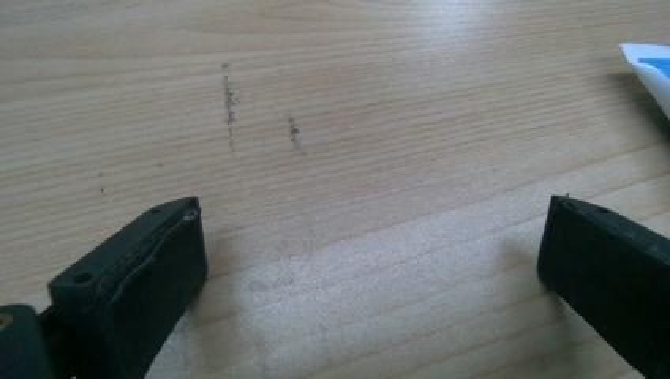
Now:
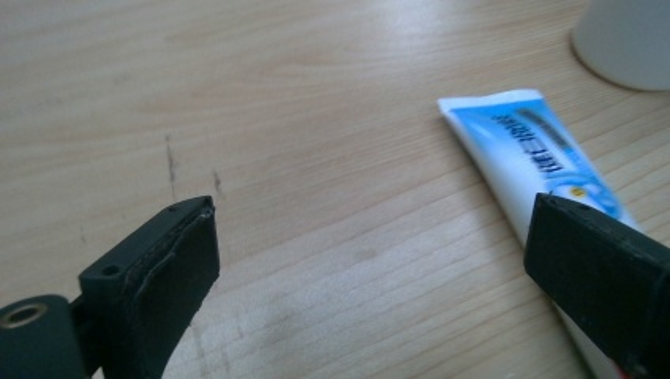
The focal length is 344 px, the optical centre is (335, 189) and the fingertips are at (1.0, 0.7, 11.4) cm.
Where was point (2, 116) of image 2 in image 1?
[8, 19]
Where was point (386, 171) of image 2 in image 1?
[538, 139]
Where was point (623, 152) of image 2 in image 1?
out of view
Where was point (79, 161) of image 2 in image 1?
[105, 86]
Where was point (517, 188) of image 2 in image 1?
out of view
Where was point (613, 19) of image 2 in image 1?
out of view
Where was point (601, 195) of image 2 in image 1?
out of view
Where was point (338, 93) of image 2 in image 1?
[461, 31]
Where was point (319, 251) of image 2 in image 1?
[446, 244]
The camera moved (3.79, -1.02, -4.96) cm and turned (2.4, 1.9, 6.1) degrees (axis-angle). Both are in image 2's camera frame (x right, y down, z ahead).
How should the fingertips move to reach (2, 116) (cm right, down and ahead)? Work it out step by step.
Match in image 1: (8, 19)
Lens distortion: small
With the camera's turn undone = (8, 19) rotated by (-2.4, -1.9, -6.1) degrees = (-24, 68)
Parallax in y = 68 - 116 = -48 px
Pixels from centre = 68 - 189 = -121 px
Depth = (focal length * move down - pixels from centre * move ahead) / parallax = (344 * (-1.02) - (-121) * (-4.96)) / (-48) = (-350.88 - 600.16) / (-48) = -951.04 / (-48) = 19.8 cm
Right of the camera: about -19.3 cm
Down from the camera: about -4.3 cm
Offset = (right, down, depth) - fingertips = (-19.3, -4.3, 19.8) - (1.0, 0.7, 11.4) = (-20.3, -5.0, 8.4) cm
Between the fingers? no
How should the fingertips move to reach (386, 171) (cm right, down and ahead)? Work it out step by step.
Match in image 1: (538, 139)
Lens distortion: small
With the camera's turn undone = (538, 139) rotated by (-2.4, -1.9, -6.1) degrees = (516, 134)
Parallax in x = 516 - 386 = 130 px
Pixels from centre = 516 - 335 = 181 px
Depth = (focal length * move right - pixels from centre * move ahead) / parallax = (344 * 3.79 - 181 * (-4.96)) / 130 = (1303.76 - (-897.76)) / 130 = 2201.52 / 130 = 16.9 cm
Right of the camera = (x - centre x) * depth / focal length = (386 - 335) * 16.9 / 344 = 2.5 cm
Down from the camera = (y - centre y) * depth / focal length = (171 - 189) * 16.9 / 344 = -0.9 cm
Offset = (right, down, depth) - fingertips = (2.5, -0.9, 16.9) - (1.0, 0.7, 11.4) = (1.5, -1.6, 5.5) cm
Between the fingers? no
